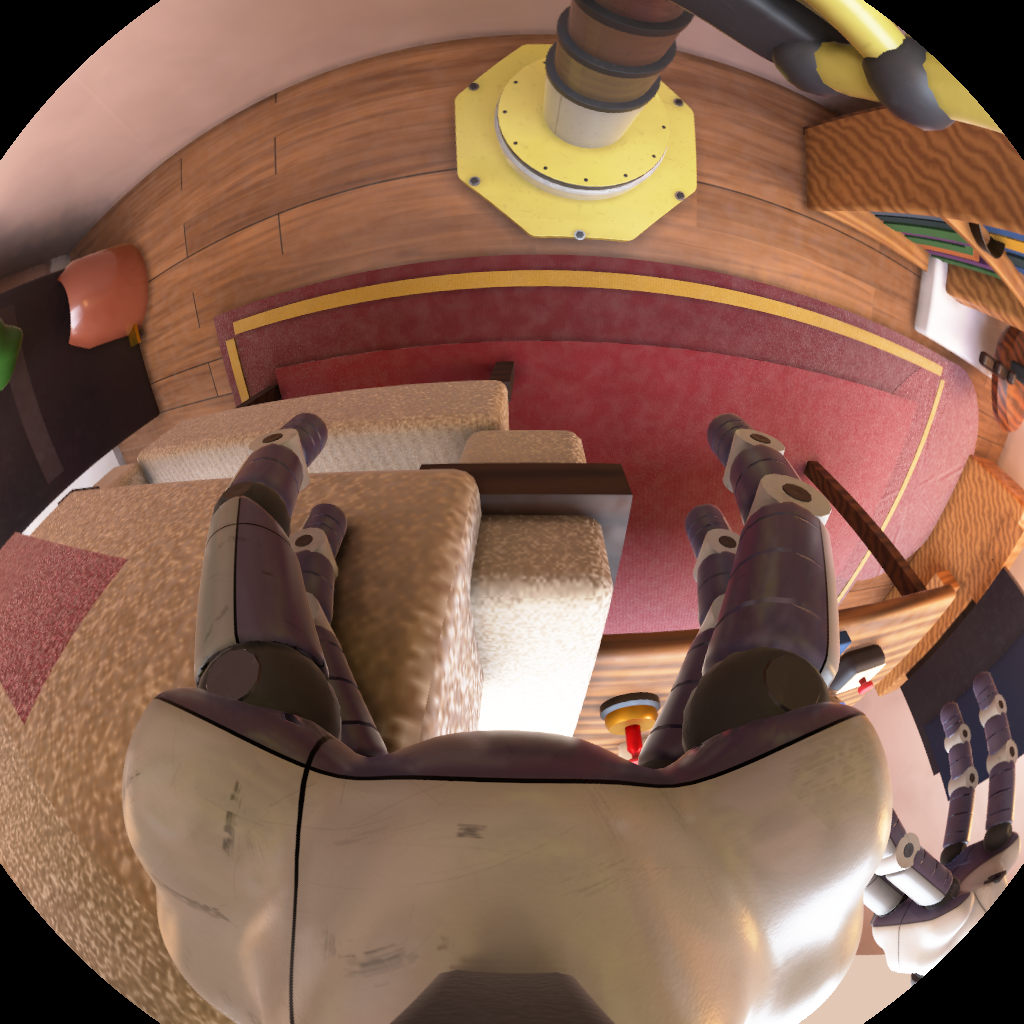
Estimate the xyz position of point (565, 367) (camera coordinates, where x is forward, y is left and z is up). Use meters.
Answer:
(0.896, -0.136, 0.367)

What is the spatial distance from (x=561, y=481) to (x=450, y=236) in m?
0.799

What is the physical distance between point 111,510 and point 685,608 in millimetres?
1744

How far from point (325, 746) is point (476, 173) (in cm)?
97.5

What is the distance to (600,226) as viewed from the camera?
2.183 feet

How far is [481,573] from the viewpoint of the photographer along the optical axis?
25.1 centimetres

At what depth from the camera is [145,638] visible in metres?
0.143

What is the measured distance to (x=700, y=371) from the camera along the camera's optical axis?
34.09 inches

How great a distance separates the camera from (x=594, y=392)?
0.931 meters

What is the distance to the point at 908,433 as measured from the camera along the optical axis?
85.5cm

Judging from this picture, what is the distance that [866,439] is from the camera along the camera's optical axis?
2.960 ft

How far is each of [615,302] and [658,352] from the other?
170 millimetres

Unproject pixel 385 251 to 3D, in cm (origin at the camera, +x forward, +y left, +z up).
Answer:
(75.0, 32.0, 65.9)

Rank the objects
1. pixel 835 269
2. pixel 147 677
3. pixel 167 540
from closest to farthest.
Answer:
pixel 147 677
pixel 167 540
pixel 835 269

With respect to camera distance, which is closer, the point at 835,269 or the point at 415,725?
the point at 415,725

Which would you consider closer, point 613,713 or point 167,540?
point 167,540

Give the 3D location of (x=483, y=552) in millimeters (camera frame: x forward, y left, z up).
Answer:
(266, 20, -29)

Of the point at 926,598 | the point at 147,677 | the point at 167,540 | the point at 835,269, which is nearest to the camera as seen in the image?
the point at 147,677

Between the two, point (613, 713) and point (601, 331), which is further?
point (601, 331)

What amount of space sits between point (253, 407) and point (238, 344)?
1.768 feet

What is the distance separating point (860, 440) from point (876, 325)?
1.381 feet

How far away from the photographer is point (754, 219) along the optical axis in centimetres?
61.4

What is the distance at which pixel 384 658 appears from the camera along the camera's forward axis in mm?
152
